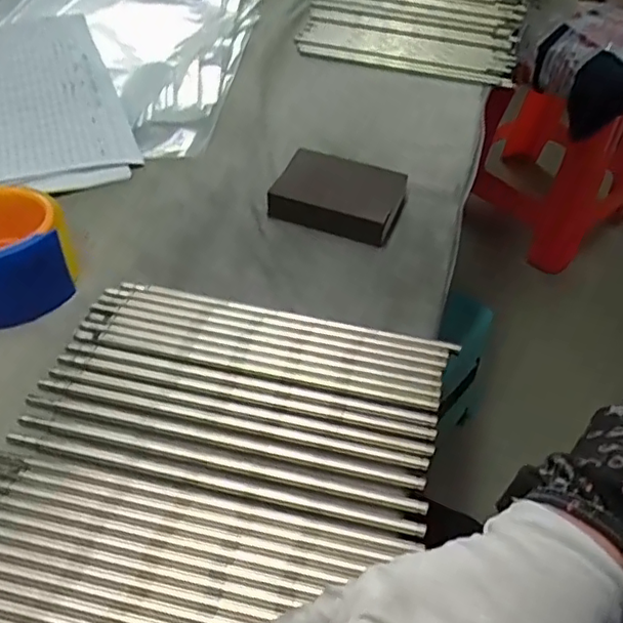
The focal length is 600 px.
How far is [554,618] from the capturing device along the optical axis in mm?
226

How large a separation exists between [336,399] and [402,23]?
1.859ft

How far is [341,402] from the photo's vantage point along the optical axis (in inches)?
14.45

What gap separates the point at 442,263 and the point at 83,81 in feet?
1.350

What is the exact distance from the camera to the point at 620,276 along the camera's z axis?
5.238ft

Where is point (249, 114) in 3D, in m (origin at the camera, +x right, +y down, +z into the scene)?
(-0.062, -0.198, 0.602)

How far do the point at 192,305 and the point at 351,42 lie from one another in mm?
447

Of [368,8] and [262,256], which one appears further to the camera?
[368,8]

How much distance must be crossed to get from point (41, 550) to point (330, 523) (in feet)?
0.483

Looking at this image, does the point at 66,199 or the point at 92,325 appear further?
the point at 66,199

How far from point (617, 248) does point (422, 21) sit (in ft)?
3.712

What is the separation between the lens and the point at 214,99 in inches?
23.45

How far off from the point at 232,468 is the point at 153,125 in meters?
0.379

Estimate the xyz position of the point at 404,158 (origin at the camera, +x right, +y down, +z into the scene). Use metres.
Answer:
(0.087, -0.144, 0.564)

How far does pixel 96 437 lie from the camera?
34.8 cm

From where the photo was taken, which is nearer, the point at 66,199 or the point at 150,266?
the point at 150,266

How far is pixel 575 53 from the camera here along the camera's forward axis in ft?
4.806

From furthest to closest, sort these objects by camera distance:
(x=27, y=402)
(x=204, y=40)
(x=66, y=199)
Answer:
(x=204, y=40)
(x=66, y=199)
(x=27, y=402)

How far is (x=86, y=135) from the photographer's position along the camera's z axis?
542 mm

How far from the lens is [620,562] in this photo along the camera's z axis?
24.1 cm

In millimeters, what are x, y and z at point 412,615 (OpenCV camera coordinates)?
(40, 119, 235)

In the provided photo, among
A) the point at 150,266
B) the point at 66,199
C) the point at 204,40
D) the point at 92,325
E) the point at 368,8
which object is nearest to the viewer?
the point at 92,325

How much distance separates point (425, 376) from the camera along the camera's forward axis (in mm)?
380
